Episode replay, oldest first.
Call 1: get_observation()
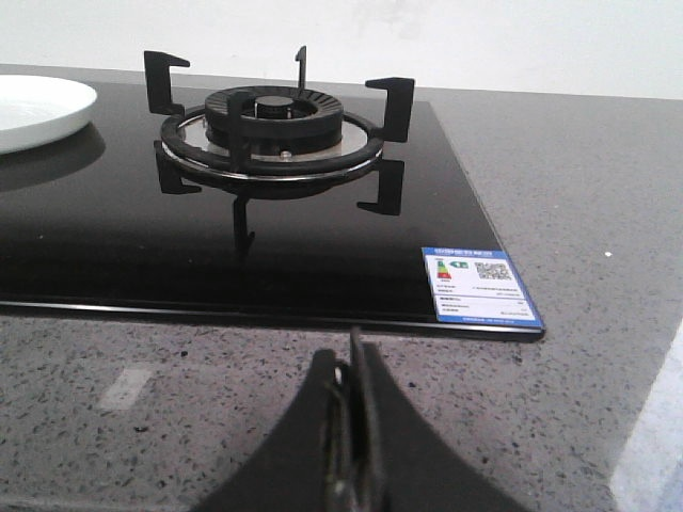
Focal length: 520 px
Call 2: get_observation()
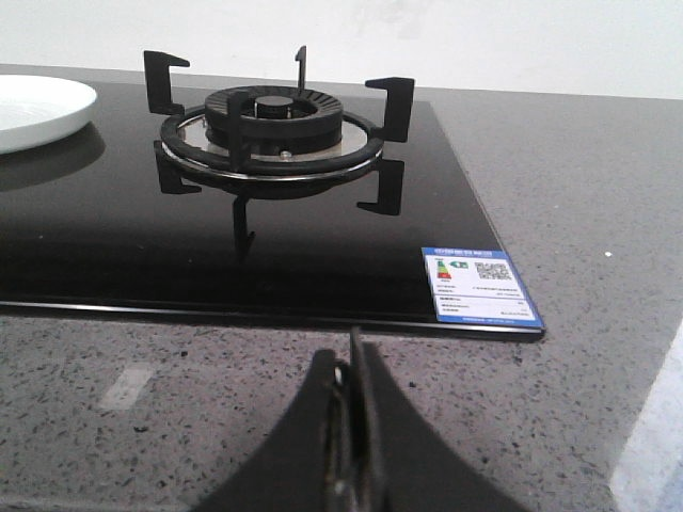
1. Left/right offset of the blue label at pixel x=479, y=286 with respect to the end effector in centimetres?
right by 6.5 cm
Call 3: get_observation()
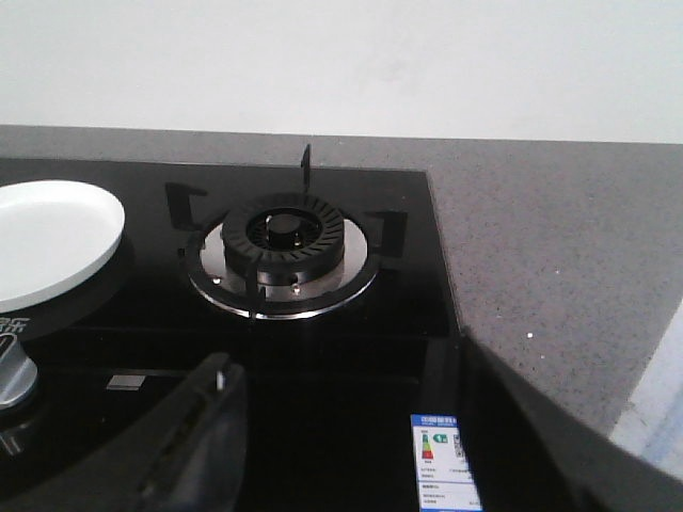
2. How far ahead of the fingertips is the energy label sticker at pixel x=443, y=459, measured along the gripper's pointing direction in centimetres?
16.0 cm
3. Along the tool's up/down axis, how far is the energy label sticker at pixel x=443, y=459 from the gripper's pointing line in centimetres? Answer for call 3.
down by 16.7 cm
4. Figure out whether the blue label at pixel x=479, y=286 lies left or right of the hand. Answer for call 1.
right
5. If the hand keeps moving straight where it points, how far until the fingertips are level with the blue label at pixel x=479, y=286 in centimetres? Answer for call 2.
13.4 cm
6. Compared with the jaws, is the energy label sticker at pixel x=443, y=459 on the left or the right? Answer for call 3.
right
